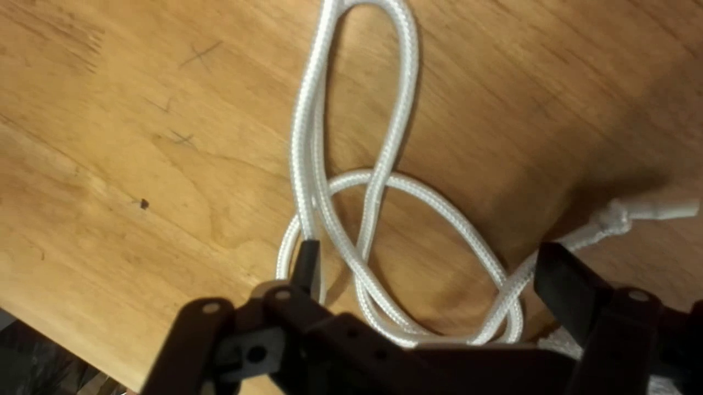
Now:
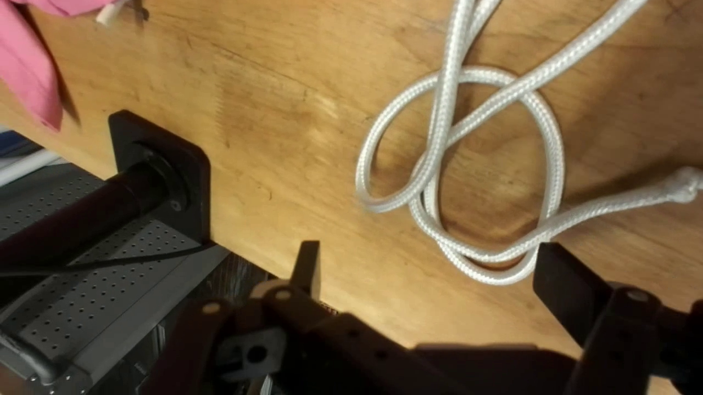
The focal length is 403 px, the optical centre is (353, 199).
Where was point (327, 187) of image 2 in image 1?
[98, 257]
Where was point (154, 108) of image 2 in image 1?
out of view
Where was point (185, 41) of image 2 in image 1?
out of view
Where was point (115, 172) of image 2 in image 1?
out of view
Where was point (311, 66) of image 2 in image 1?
[82, 148]
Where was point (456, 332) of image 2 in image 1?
out of view
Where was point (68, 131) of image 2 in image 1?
out of view
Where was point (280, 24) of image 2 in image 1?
[54, 106]
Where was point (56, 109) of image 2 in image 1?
out of view
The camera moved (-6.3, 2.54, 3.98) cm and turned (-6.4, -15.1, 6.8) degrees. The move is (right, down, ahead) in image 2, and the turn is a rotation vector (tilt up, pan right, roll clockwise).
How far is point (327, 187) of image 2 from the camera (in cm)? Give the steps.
Match in image 1: (98, 257)
Lens distortion: small
With the camera's turn undone = (98, 257) rotated by (6.4, 15.1, -6.8) degrees = (235, 228)
Shift in x = 235 − 327 = -92 px
Pixels from centre = 235 − 353 = -118 px
Depth = (focal length × move right − pixels from centre × move ahead) ÷ shift = (403 × (-6.3) − (-118) × 3.98) ÷ (-92) = (-2538.9 − (-469.64)) ÷ (-92) = -2069.26 ÷ (-92) = 22.5 cm
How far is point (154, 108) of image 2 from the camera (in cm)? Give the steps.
Match in image 1: out of view, so can't triangulate
Depth ≈ 25.2 cm
